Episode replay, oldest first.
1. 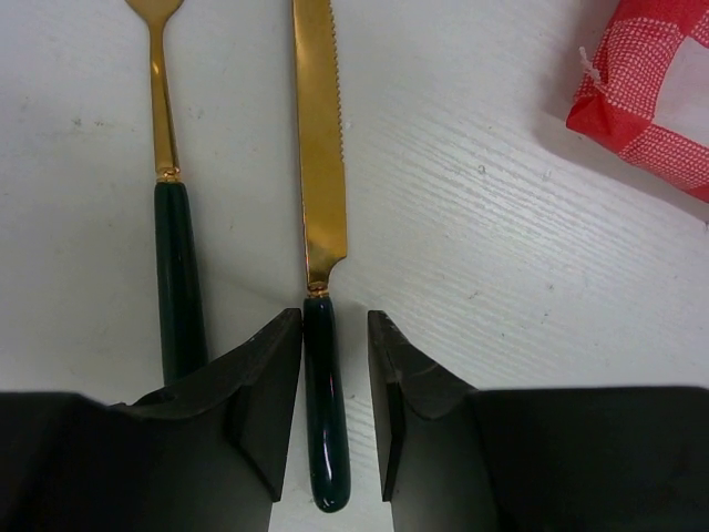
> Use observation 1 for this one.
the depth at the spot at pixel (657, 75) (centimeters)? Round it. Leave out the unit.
13
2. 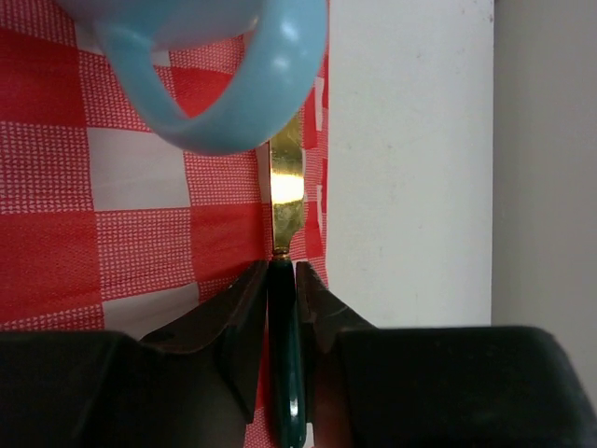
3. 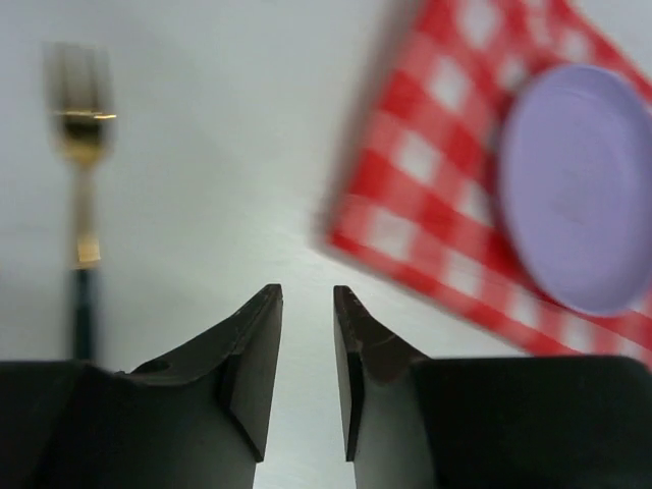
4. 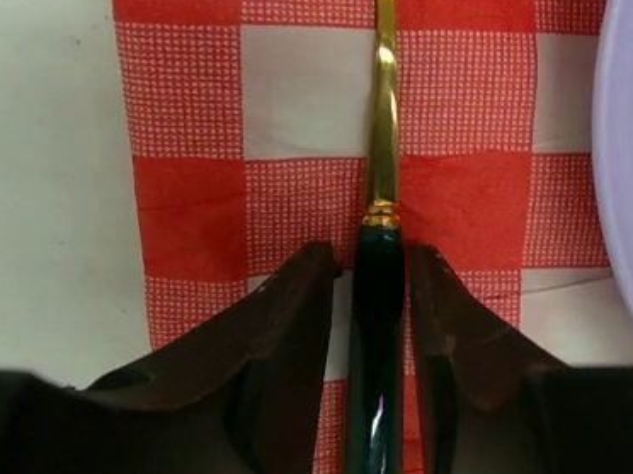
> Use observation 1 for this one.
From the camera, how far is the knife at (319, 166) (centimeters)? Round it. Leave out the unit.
15
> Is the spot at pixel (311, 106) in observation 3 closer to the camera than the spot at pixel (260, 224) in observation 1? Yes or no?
no
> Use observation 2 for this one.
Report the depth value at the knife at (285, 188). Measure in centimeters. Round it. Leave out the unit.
15
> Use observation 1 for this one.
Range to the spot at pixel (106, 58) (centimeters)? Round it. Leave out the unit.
14
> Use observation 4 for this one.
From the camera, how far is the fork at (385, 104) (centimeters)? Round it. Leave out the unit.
14
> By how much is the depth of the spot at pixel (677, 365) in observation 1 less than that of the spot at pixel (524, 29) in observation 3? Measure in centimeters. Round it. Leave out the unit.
13
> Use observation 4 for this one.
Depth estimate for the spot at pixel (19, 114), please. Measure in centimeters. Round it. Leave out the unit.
17
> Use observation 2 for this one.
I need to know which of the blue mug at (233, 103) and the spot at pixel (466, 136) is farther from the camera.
spot at pixel (466, 136)
